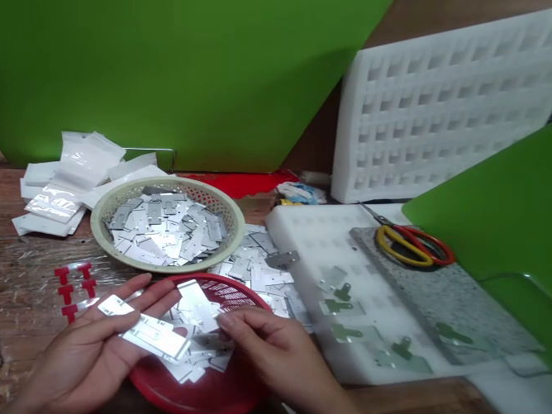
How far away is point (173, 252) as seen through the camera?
0.37 m

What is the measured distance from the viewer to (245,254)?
0.46 metres

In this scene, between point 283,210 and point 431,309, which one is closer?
point 431,309

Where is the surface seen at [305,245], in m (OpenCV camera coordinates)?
(0.044, 0.083, 0.469)

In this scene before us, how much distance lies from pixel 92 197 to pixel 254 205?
33.7 cm

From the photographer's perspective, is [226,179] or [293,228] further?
[226,179]

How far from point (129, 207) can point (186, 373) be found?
0.32 meters

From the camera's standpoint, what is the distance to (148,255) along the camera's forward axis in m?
0.35

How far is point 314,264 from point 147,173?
36.7 centimetres

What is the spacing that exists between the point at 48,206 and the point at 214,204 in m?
0.29

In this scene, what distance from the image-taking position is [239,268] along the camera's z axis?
0.44 metres

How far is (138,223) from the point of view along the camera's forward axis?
0.37 meters

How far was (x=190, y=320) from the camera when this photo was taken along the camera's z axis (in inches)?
13.22

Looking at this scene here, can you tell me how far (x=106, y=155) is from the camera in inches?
16.65

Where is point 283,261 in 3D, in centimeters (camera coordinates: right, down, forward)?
(1.0, 11.9, 45.7)

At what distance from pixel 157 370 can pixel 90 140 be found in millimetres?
496

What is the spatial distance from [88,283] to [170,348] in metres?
0.21

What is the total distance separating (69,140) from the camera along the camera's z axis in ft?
1.26

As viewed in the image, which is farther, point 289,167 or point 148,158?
point 289,167

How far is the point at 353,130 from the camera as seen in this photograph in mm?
531

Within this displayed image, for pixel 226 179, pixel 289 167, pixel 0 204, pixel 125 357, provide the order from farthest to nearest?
pixel 289 167
pixel 226 179
pixel 0 204
pixel 125 357

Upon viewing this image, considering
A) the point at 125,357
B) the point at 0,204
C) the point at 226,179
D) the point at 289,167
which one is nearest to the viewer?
the point at 125,357

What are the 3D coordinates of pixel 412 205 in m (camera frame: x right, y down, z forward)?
(0.227, -0.002, 0.588)
